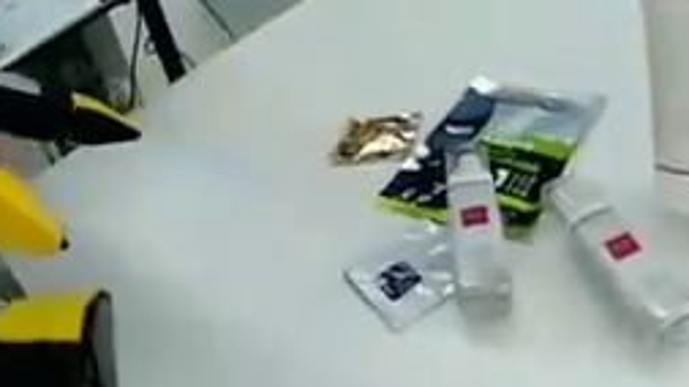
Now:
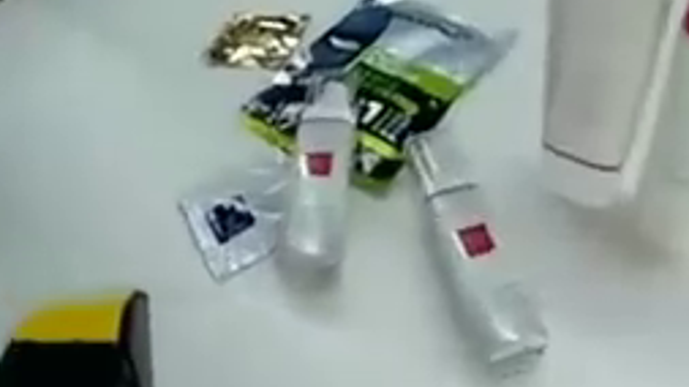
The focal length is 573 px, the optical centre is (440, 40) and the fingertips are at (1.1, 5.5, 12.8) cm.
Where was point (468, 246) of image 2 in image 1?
[615, 253]
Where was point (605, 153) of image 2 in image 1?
out of view
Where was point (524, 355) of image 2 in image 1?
[684, 321]
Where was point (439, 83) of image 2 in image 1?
[552, 146]
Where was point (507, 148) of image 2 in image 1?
[624, 182]
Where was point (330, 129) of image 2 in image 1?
[476, 189]
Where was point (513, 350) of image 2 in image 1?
[672, 320]
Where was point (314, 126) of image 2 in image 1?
[461, 189]
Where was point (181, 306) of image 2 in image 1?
[366, 355]
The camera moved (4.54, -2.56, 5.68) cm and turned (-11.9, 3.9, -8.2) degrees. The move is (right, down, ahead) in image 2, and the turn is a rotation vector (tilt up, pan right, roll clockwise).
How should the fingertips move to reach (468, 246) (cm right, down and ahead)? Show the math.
Match in image 1: (615, 253)
Lens distortion: too large to triangulate
Estimated depth: about 21.7 cm
Right of the camera: about 1.1 cm
Down from the camera: about 8.2 cm
From the fingertips = (right, down, depth) - fingertips = (1.1, 8.2, 21.7) - (1.1, 5.5, 12.8) = (0.0, 2.7, 8.9) cm
Would the fingertips close on that exact spot? no
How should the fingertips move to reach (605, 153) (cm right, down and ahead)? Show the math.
Match in image 1: out of view, so can't triangulate
Estimated depth: about 23.8 cm
Right of the camera: about 7.2 cm
Down from the camera: about 4.9 cm
From the fingertips = (right, down, depth) - fingertips = (7.2, 4.9, 23.8) - (1.1, 5.5, 12.8) = (6.1, -0.6, 11.0) cm
Would the fingertips close on that exact spot? no
